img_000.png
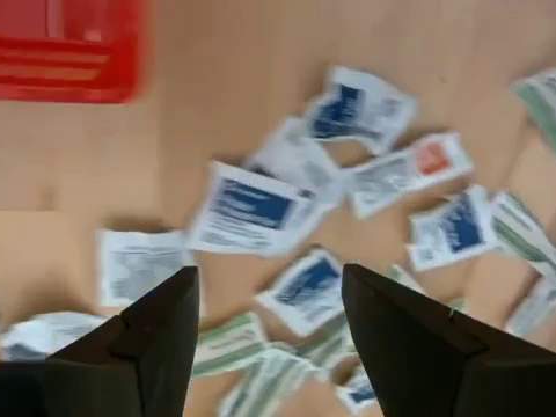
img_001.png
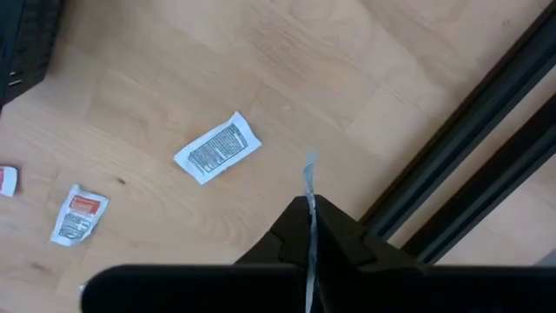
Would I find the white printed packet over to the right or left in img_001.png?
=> Left
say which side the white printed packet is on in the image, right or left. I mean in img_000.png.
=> Right
